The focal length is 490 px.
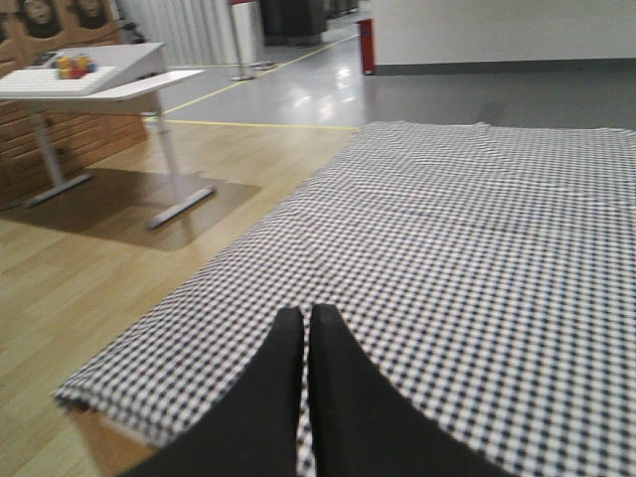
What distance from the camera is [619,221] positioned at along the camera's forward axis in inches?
39.71

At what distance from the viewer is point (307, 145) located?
3.352m

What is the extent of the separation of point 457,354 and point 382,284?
0.216 m

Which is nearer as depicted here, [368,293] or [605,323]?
[605,323]

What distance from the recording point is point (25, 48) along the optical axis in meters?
3.051

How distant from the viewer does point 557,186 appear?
1187 millimetres

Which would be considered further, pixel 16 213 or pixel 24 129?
pixel 24 129

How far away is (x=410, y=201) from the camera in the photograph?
1.207 m

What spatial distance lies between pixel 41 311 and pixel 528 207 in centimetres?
174.4

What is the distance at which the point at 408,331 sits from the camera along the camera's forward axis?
777mm

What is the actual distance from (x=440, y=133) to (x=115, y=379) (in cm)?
127.5

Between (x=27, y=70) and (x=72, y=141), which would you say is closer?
(x=27, y=70)

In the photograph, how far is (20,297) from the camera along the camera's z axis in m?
2.004

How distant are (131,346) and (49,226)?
205.9cm

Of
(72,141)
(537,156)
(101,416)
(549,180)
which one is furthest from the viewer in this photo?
(72,141)

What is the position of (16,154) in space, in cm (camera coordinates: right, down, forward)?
(-178.0, -39.1, 304.1)

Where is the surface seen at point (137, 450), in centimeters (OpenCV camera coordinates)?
(-27.0, 37.3, 79.4)

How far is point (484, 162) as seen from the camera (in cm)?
138.0

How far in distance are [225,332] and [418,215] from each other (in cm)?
52.9

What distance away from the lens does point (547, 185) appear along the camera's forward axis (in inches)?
47.00

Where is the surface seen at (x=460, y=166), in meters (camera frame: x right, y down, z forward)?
(0.431, -0.145, 1.377)

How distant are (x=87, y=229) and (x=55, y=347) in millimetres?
964

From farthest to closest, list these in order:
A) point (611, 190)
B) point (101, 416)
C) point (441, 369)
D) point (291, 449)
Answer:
point (611, 190) > point (101, 416) > point (441, 369) > point (291, 449)
